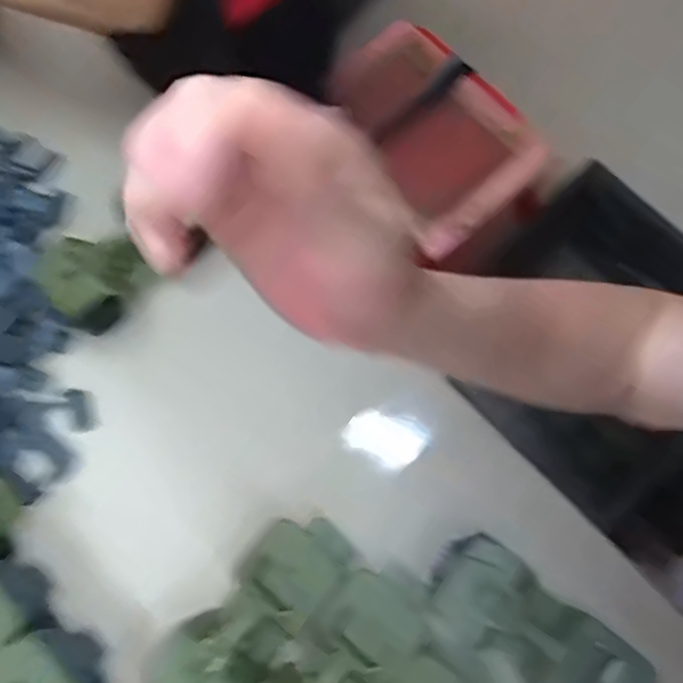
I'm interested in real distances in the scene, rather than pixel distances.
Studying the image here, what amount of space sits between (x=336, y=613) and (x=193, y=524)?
0.18 m

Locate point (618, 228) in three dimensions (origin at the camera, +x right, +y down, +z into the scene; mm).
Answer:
(489, -199, 1146)

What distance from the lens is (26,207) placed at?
76.2cm

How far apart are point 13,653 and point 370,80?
83.3cm

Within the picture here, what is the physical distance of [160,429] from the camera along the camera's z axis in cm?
70.0

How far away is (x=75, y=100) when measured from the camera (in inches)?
32.35

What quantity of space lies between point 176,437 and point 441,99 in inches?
23.44

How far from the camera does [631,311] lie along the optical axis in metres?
0.37

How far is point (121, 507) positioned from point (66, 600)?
0.300 ft

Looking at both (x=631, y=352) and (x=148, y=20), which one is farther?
(x=148, y=20)

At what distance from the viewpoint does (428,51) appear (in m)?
1.01

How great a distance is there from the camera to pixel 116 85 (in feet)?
2.66

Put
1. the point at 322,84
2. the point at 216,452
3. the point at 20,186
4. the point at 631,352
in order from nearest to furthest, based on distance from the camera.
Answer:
the point at 631,352 < the point at 216,452 < the point at 20,186 < the point at 322,84

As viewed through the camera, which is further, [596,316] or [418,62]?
[418,62]

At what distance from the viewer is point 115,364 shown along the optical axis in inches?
28.07

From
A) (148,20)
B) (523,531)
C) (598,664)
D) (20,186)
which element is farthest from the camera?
(20,186)

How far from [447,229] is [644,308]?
55.1 cm

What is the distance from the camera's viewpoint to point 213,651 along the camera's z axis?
564mm

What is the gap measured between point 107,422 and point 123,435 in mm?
21

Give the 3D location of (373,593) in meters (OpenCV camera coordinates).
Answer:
(0.029, 0.210, 0.566)

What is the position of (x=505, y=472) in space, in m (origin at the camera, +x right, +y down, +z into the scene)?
(0.154, 0.123, 0.622)

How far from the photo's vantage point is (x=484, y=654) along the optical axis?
1.881ft

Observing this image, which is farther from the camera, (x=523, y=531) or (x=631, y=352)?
(x=523, y=531)
